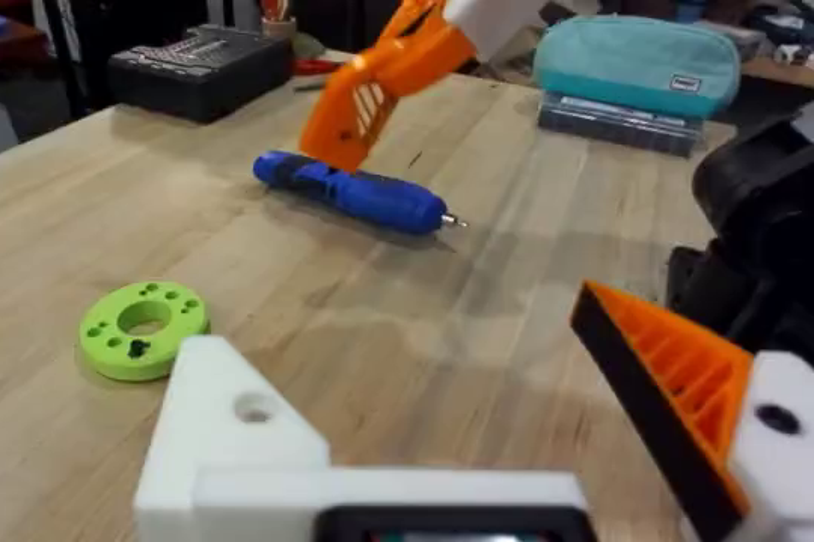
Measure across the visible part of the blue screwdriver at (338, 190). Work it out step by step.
Physical size ≈ 21.5 cm
Edges: (252, 169), (454, 219)
Size in pixels = √((454 − 252)² + (219 − 169)²) = 208 px
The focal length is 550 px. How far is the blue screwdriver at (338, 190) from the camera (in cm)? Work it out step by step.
Distance from the camera = focal length × physical size ÷ size in pixels = 550 × 21.5 ÷ 208 = 56.9 cm
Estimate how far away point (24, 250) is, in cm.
48.6
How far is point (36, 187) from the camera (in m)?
0.575
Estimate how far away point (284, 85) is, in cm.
83.9
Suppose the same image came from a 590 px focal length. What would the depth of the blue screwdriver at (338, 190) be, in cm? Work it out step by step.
Distance from the camera = focal length × physical size ÷ size in pixels = 590 × 21.5 ÷ 208 = 61.0 cm
